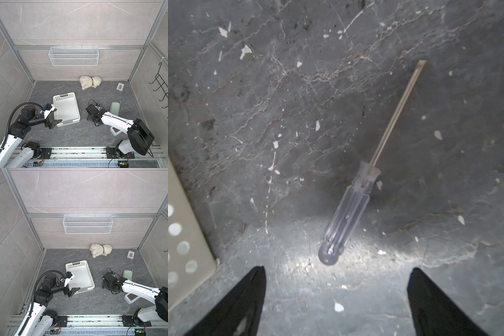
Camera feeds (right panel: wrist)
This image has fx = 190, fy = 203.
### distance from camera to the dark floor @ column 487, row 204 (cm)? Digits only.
12.4

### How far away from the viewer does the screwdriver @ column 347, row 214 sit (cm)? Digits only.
14.4

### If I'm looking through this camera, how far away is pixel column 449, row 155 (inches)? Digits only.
5.0

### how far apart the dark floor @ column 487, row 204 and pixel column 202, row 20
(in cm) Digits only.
25.2

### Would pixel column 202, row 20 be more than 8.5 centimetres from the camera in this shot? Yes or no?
yes

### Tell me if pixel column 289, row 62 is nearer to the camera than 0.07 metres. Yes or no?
no

